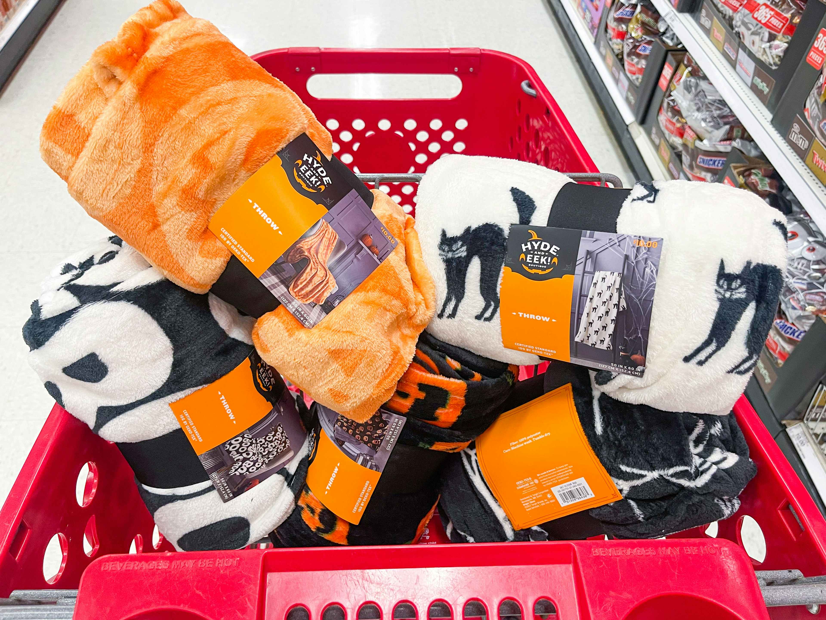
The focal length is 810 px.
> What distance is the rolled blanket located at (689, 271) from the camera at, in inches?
24.1 inches
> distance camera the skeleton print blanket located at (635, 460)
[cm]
70.3 centimeters
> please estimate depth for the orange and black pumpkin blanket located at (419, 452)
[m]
0.774 meters
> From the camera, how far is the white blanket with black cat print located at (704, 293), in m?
0.610 meters
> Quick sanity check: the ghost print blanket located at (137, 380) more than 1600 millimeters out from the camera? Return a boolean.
false
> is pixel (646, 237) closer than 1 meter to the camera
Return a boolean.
true
